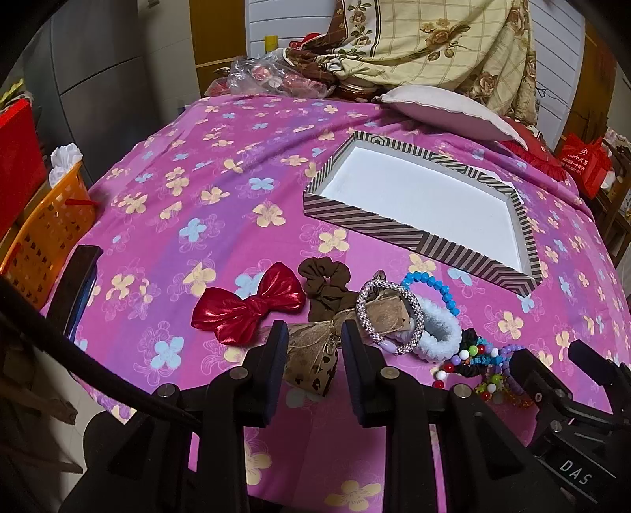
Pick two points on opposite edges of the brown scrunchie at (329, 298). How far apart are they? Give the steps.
True size ≈ 3.8 cm
Opposite edges: (305, 292), (347, 283)
Size in the image = √((347 − 305)² + (292 − 283)²) = 43 px
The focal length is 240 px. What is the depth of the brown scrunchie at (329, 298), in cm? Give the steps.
Distance = focal length × true size / size in the image = 240 × 3.8 / 43 = 21.2 cm
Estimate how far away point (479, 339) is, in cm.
18.5
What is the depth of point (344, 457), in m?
0.149
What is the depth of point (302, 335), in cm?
19.3
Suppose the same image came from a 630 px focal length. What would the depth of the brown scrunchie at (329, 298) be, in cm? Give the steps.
Distance = focal length × true size / size in the image = 630 × 3.8 / 43 = 55.7 cm
